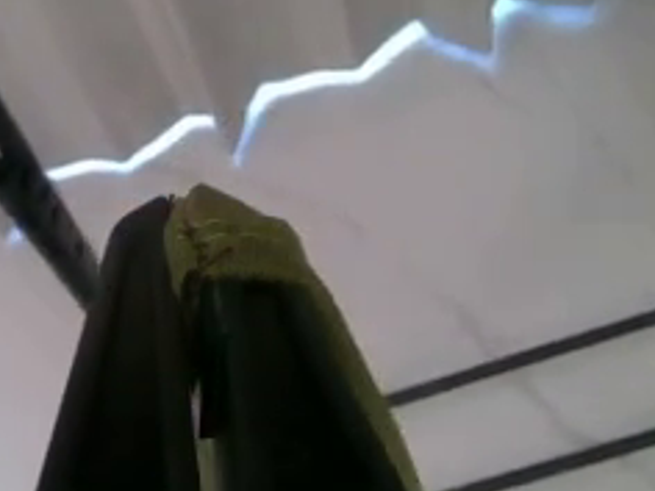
Query: Which is at a greater distance from the camera, the spot at 592,123 or the spot at 606,342? Reply in plain English.
Result: Depth comparison of the spot at 592,123 and the spot at 606,342: the farther is the spot at 592,123.
Query: What distance is the spot at 525,170 from the camera at? Use metres. Reply in plain English.
Result: The z-distance from the camera to the spot at 525,170 is 1.42 meters.
Query: Give the 3D distance separating the spot at 528,273 and the spot at 606,56. Use metres. Reply in plain English.
Result: The 3D distance between the spot at 528,273 and the spot at 606,56 comes to 0.40 meters.
Query: What's the distance to the spot at 528,273 from the camera position? Use metres. Reply in plain English.
Result: From the lens, the spot at 528,273 is about 1.33 meters away.
